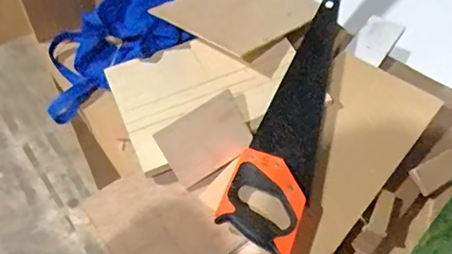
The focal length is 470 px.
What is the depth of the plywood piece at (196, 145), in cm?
68.0
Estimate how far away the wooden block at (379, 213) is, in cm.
66.1
